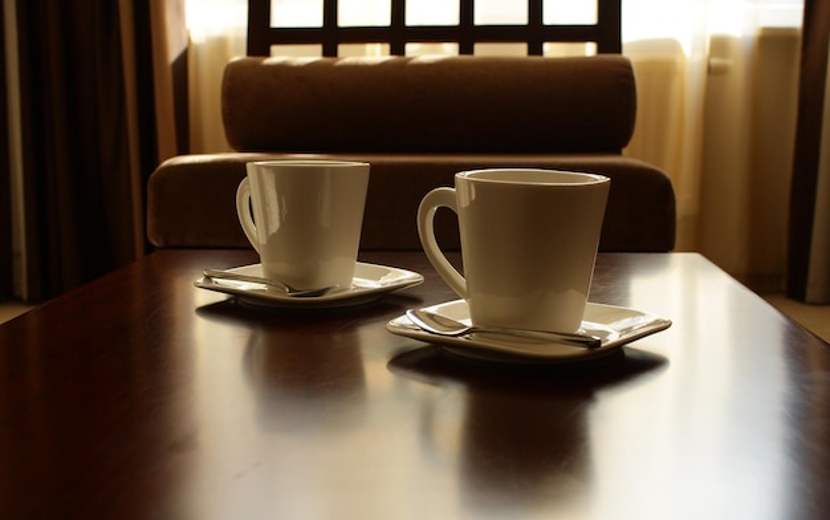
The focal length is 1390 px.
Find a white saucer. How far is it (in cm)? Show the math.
Position in the image: (537, 350)
Endpoints: (391, 332), (670, 324)
Apparent size = √((670 − 391)² + (332 − 324)²) = 279 px
Actual size ≈ 14.9 cm
Depth = focal length × actual size ÷ apparent size = 1390 × 14.9 ÷ 279 = 74.2 cm
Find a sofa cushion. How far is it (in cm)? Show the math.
Position in the image: (398, 196)
Endpoints: (147, 204), (672, 196)
Apparent size = √((672 − 147)² + (204 − 196)²) = 525 px
Actual size ≈ 66.3 cm
Depth = focal length × actual size ÷ apparent size = 1390 × 66.3 ÷ 525 = 175.5 cm
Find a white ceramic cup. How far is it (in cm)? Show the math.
Position in the image: (521, 244)
Endpoints: (418, 208), (593, 269)
Apparent size = √((593 − 418)² + (269 − 208)²) = 185 px
Actual size ≈ 9.9 cm
Depth = focal length × actual size ÷ apparent size = 1390 × 9.9 ÷ 185 = 74.4 cm
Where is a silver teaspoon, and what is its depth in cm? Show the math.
Position in the image: (467, 329)
Endpoints: (406, 315), (601, 342)
Apparent size = √((601 − 406)² + (342 − 315)²) = 197 px
Actual size ≈ 10.8 cm
Depth = focal length × actual size ÷ apparent size = 1390 × 10.8 ÷ 197 = 76.2 cm
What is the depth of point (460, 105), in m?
2.108
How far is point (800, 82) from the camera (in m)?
2.478
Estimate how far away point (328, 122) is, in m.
2.132
